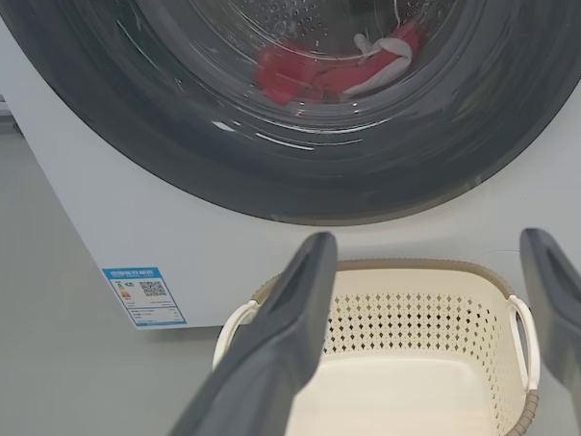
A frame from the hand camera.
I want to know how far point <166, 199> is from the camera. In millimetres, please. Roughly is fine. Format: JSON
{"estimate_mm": 480}
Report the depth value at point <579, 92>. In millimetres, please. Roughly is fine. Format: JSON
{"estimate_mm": 341}
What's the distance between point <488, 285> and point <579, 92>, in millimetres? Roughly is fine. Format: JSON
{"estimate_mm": 202}
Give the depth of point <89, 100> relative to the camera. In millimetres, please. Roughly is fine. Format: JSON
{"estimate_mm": 389}
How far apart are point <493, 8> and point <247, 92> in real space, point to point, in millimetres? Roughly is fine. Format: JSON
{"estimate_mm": 215}
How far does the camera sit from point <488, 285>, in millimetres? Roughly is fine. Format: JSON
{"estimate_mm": 441}
